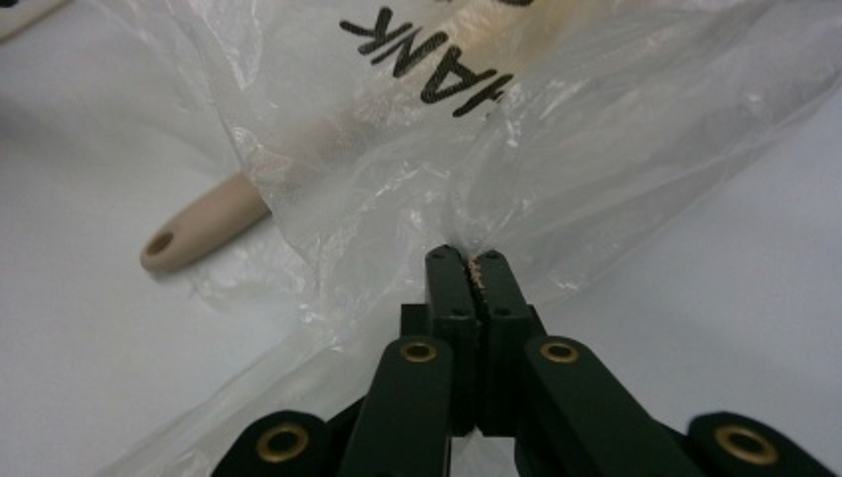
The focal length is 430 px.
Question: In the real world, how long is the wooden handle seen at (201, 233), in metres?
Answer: Probably 0.054 m.

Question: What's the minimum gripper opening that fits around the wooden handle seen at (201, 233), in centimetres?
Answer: Best guess: 2.2 cm.

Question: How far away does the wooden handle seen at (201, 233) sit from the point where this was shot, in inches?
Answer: 7.1 in from the camera.

